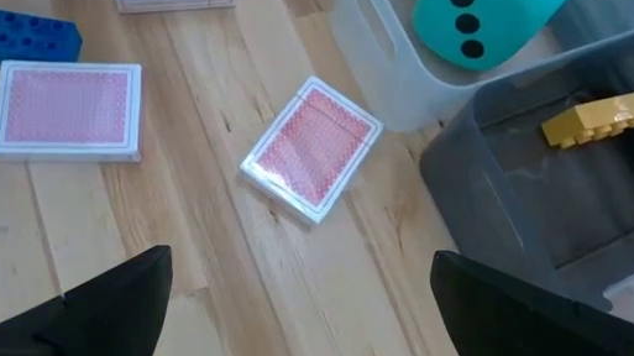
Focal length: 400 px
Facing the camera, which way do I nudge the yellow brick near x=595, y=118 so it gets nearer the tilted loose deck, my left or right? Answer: right
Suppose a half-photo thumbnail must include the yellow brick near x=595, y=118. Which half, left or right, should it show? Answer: right
